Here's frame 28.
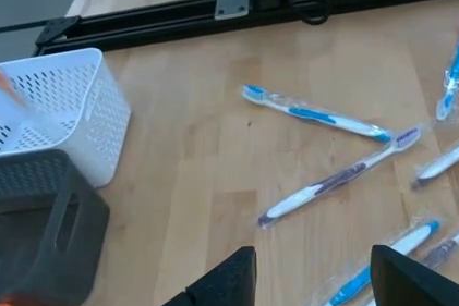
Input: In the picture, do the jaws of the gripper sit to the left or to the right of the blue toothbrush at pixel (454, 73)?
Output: left
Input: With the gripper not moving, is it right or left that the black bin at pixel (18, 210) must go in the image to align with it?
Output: right
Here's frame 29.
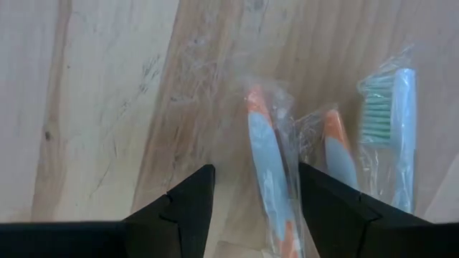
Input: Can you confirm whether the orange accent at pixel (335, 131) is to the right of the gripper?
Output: yes
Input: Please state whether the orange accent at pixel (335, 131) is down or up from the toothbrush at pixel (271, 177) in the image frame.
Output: up
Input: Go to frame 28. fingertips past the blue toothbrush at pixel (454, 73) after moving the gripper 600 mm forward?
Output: yes
